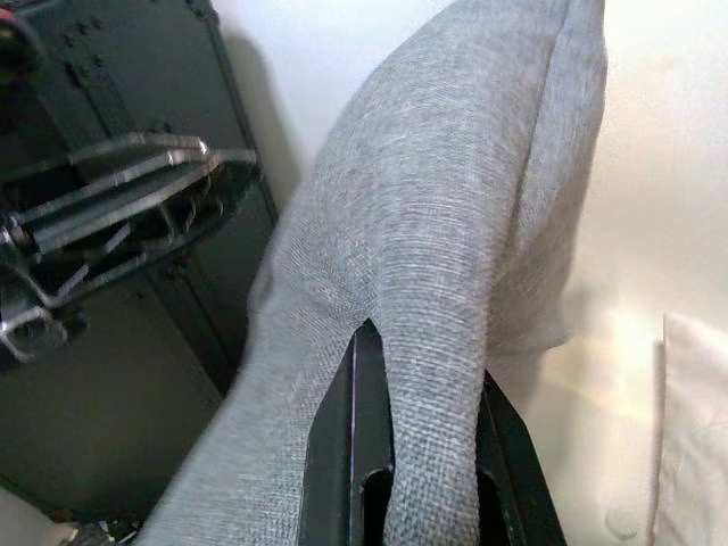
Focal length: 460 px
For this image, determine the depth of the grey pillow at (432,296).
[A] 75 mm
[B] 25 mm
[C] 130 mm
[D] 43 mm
A
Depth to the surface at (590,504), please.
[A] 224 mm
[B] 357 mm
B
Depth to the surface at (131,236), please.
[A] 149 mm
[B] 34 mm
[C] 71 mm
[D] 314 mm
A
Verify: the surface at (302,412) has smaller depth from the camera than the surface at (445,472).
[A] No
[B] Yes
A
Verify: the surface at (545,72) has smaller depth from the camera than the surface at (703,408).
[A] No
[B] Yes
B
